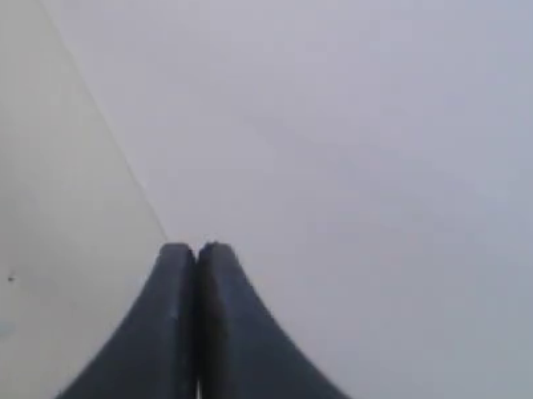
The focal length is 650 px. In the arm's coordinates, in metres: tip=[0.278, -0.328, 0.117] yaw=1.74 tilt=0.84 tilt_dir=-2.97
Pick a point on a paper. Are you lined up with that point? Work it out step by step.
Paper: pixel (362, 95)
Where the gripper would land, going straight down: (192, 363)
Gap right in the image ~ 0.065 m
Gap up in the image ~ 0.095 m
Image right, in the arm's axes = (cos(yaw), sin(yaw)) = (cos(1.74), sin(1.74)) = (-0.168, 0.986)
Image up, in the arm's axes = (-sin(yaw), cos(yaw)) = (-0.986, -0.168)
Move = gap right * image right + gap up * image up = 0.065 * (-0.168, 0.986) + 0.095 * (-0.986, -0.168) = (-0.105, 0.048) m
Goal = tip + move = (0.278, -0.328) + (-0.105, 0.048) = (0.173, -0.280) m
Length of the move = sqrt((-0.105)**2 + 0.048**2) = 0.115 m
Lined up (within 0.02 m)? 0.115 >= 0.02, so no
